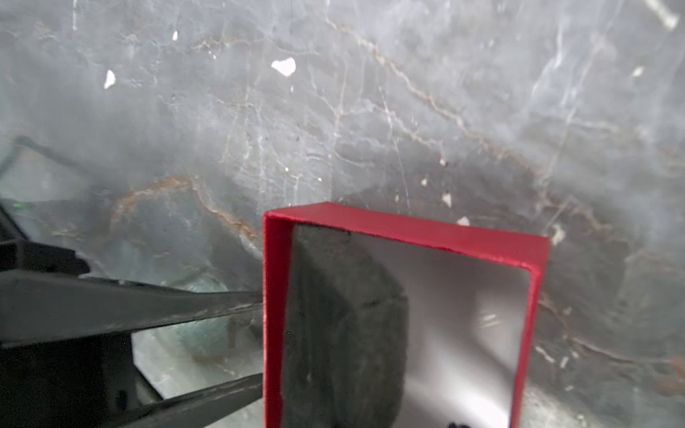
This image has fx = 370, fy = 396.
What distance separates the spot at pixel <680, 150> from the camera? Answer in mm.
80mm

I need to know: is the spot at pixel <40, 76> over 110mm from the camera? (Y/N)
Y

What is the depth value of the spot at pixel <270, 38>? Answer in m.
0.150m

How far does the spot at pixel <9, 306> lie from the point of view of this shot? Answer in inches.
4.7in

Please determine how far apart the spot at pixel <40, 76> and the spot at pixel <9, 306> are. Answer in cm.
18.4cm

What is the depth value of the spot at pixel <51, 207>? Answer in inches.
10.5in

